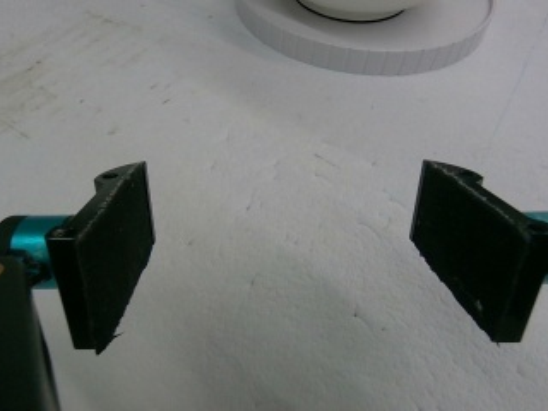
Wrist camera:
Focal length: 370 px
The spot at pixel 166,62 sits 0.21 meters from the camera.
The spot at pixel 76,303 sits 0.07 meters from the camera.
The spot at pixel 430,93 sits 0.20 meters from the camera.
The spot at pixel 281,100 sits 0.19 meters from the camera.
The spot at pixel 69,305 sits 0.07 meters from the camera.
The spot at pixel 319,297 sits 0.13 meters from the camera.
